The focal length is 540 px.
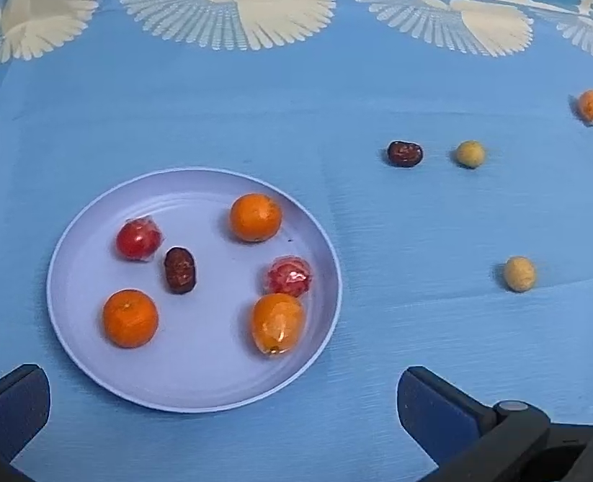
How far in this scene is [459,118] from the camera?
53.4 centimetres

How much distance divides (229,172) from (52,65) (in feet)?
0.893

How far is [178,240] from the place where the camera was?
38.9cm

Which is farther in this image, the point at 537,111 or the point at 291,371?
the point at 537,111

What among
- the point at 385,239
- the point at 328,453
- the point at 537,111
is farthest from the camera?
the point at 537,111

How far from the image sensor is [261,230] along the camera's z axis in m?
0.385

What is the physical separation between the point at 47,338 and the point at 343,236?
0.769 feet

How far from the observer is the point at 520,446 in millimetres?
83

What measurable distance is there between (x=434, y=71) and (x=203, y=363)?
0.428 m

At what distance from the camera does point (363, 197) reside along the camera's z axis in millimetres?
452

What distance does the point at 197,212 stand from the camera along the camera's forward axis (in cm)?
40.5

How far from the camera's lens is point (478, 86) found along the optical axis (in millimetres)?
574

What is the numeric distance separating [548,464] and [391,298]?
0.304 metres

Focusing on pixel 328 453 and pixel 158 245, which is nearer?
pixel 328 453

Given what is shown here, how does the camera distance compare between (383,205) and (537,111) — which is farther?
(537,111)

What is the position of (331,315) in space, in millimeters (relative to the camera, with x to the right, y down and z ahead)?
(23, 48, 345)

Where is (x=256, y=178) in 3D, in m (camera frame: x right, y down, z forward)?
(-0.033, -0.053, 0.452)

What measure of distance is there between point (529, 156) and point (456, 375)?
0.268 meters

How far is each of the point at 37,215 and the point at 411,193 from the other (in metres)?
0.314

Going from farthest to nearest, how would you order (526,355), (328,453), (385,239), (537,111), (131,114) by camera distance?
(537,111)
(131,114)
(385,239)
(526,355)
(328,453)

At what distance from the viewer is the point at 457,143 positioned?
510mm

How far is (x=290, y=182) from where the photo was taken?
454 millimetres

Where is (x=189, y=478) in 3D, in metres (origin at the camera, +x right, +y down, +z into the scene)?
(-0.061, 0.141, 0.291)
